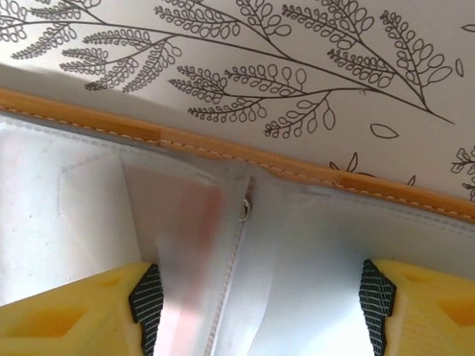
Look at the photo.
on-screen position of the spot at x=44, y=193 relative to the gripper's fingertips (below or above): above
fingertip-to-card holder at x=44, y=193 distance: 5.9 cm
